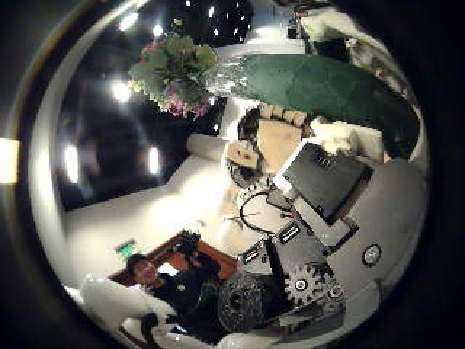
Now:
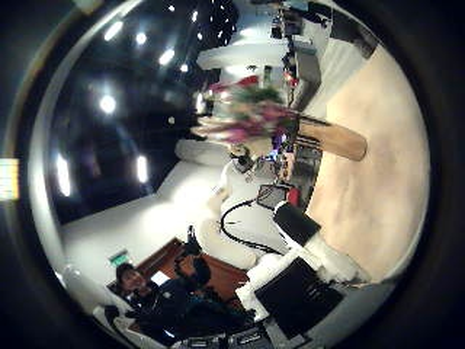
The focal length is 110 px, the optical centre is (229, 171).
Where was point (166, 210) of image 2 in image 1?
[176, 201]
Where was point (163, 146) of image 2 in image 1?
[175, 138]
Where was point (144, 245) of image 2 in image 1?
[153, 235]
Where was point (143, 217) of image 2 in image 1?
[152, 207]
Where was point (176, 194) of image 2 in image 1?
[186, 186]
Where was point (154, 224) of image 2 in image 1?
[164, 215]
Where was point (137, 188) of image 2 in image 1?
[147, 178]
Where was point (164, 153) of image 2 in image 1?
[176, 146]
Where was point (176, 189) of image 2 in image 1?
[186, 182]
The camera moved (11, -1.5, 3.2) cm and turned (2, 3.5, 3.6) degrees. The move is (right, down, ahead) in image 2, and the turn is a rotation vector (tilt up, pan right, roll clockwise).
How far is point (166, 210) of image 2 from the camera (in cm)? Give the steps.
In image 1: (176, 201)
Lens distortion: too large to triangulate
Estimated depth ≈ 213.8 cm
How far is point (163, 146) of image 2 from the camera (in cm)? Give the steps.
In image 1: (175, 138)
Lens distortion: too large to triangulate
Estimated depth ≈ 286.7 cm
